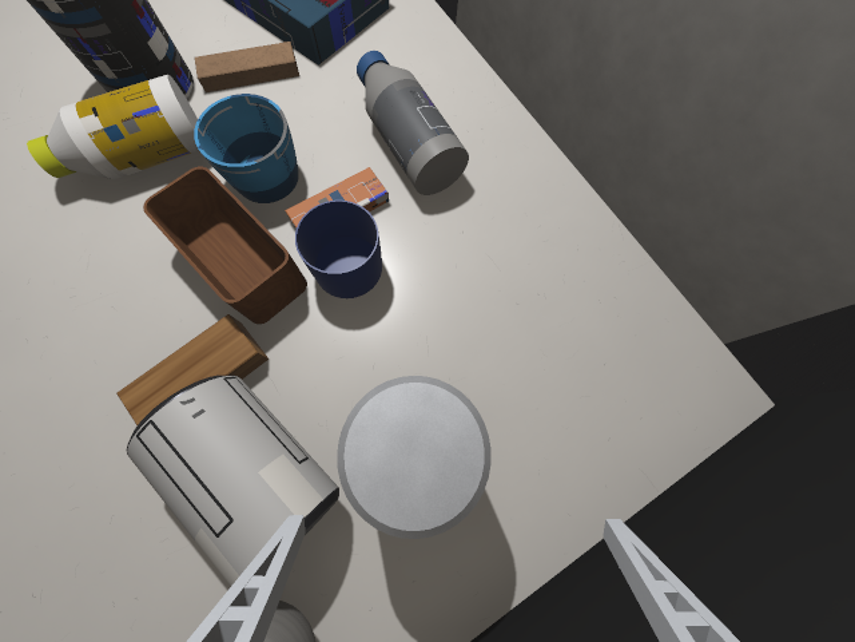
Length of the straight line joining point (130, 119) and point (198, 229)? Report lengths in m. 0.09
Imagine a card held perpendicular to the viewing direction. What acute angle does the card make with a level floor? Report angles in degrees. 17
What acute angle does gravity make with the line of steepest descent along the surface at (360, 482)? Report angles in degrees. 90
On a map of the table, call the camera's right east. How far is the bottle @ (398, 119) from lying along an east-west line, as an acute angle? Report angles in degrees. 61
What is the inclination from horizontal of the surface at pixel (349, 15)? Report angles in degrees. 90
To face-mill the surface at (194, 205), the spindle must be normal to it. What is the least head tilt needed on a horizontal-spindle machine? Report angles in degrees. 0
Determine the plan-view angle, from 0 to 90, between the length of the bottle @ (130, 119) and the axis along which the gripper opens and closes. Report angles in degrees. 27
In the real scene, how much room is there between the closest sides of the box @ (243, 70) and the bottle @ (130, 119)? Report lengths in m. 0.03
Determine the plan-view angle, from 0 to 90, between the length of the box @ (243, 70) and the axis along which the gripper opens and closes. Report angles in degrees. 17
